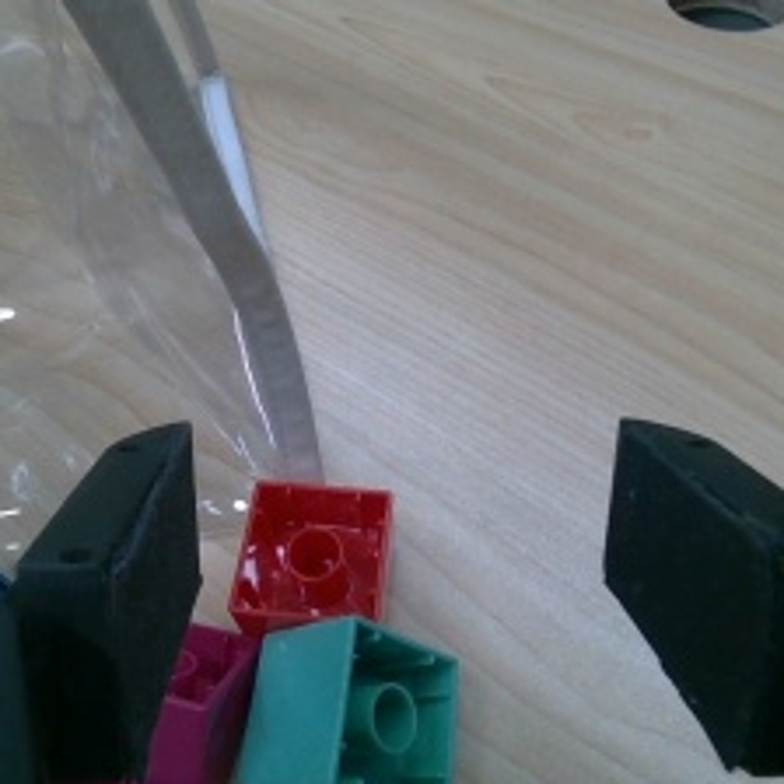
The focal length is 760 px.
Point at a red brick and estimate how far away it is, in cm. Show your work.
Location: (309, 558)
Opposite edges: (240, 554), (386, 567)
Span in pixels = sqrt((386 - 240)^2 + (567 - 554)^2) = 147 px
Physical span: about 3.2 cm
Depth = focal length * physical span / span in pixels = 760 * 3.2 / 147 = 16.5 cm
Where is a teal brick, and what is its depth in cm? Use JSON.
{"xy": [351, 719], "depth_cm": 14.4}
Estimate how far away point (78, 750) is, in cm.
7.2
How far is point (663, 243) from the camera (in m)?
0.23
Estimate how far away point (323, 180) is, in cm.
26.5
